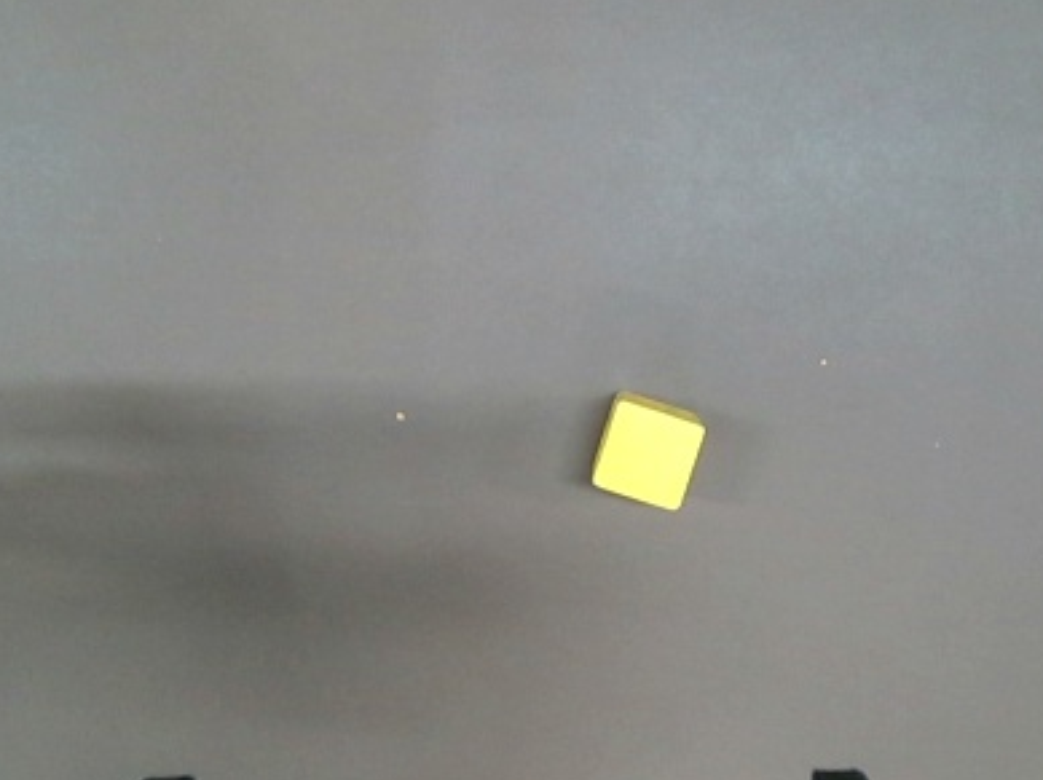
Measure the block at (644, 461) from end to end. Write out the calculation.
Physical size: about 5.6 cm
Edge pixels: (633, 499), (663, 402)
Size in pixels = sqrt((663 - 633)^2 + (499 - 402)^2) = 102 px
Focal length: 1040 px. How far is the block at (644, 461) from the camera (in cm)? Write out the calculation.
Distance from the camera = focal length * physical size / size in pixels = 1040 * 5.6 / 102 = 57.1 cm
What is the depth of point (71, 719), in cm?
64.8
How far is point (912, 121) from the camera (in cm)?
57.9
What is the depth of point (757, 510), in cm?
61.6
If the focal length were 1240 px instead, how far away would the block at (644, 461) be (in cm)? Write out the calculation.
Distance from the camera = focal length * physical size / size in pixels = 1240 * 5.6 / 102 = 68.1 cm
